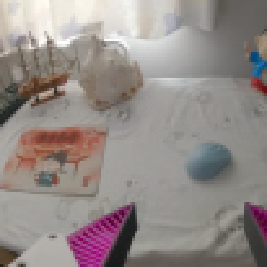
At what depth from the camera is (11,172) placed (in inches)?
18.86

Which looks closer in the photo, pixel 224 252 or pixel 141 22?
pixel 224 252

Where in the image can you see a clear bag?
(107, 74)

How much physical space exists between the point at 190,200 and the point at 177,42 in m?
0.688

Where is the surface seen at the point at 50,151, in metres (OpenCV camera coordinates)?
(-0.204, 0.045, 0.523)

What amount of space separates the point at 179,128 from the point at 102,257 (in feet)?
1.538

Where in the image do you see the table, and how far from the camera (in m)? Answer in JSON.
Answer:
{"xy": [161, 208], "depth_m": 0.381}

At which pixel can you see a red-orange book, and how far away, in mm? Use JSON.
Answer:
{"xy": [58, 156], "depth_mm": 509}

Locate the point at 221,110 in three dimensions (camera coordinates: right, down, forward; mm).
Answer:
(234, -62, 574)

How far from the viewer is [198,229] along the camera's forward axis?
1.110 feet

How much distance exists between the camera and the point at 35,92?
667mm

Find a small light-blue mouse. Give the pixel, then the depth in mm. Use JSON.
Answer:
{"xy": [211, 161], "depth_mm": 407}

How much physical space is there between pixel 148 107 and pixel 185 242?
15.19 inches

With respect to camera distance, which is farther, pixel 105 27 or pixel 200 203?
pixel 105 27

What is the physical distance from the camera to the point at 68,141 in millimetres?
547

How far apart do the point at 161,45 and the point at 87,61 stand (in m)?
0.376

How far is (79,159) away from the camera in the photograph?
495mm

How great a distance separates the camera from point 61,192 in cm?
42.9

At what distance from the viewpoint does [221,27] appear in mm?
778

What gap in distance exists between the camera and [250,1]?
680mm

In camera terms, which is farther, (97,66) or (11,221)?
(97,66)
